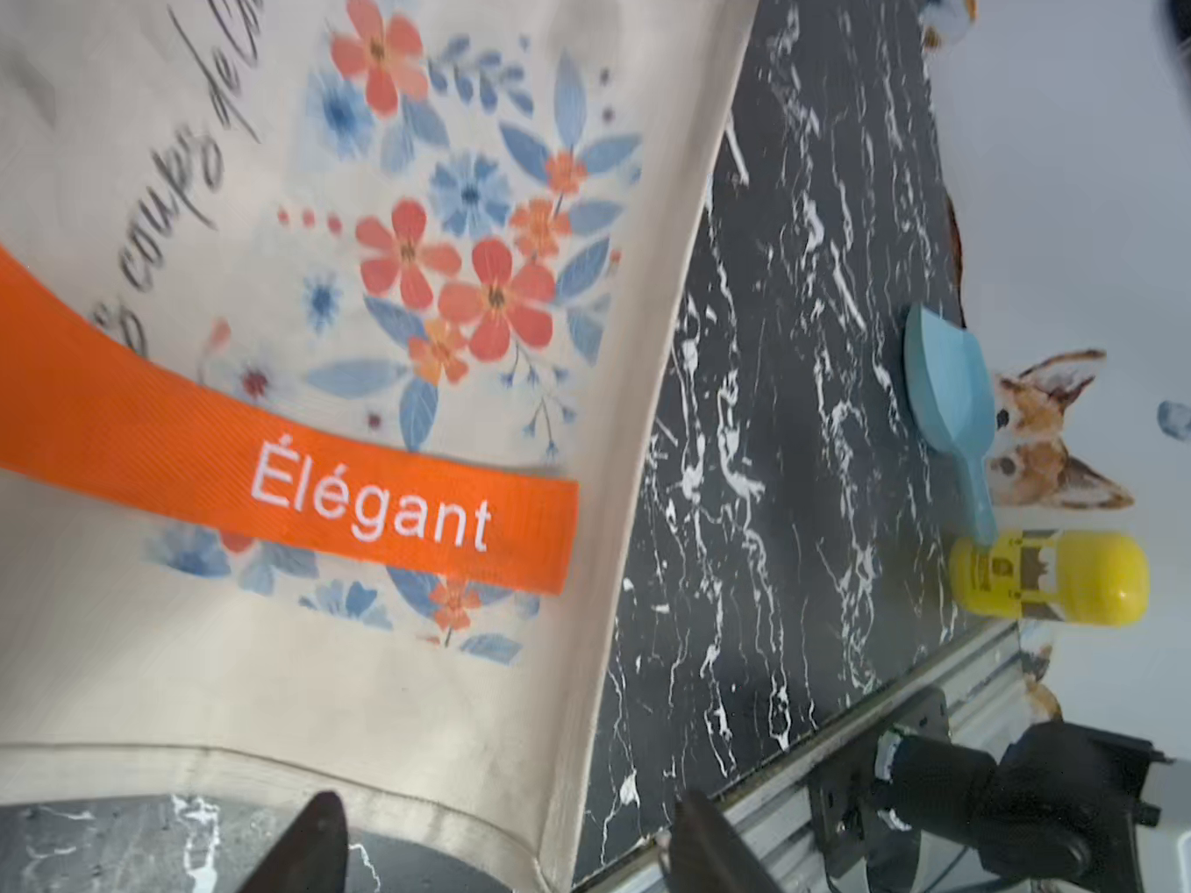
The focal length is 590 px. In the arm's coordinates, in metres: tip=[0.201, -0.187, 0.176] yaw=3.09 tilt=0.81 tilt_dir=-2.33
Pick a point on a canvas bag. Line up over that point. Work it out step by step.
Canvas bag: pixel (260, 679)
Going straight down, the gripper lands at: (298, 682)
Offset right in the image: about -0.012 m
Offset up in the image: about 0.001 m
Image right, in the arm's axes = (cos(yaw), sin(yaw)) = (cos(3.09), sin(3.09)) = (-0.999, 0.052)
Image up, in the arm's axes = (-sin(yaw), cos(yaw)) = (-0.052, -0.999)
Move = offset right * image right + offset up * image up = -0.012 * (-0.999, 0.052) + 0.001 * (-0.052, -0.999) = (0.012, -0.002) m
Target = tip + move = (0.201, -0.187) + (0.012, -0.002) = (0.213, -0.189) m
Length of the move = sqrt(0.012^2 + (-0.002)^2) = 0.012 m
Lined up already (within 0.02 m)? 0.012 < 0.02, so yes
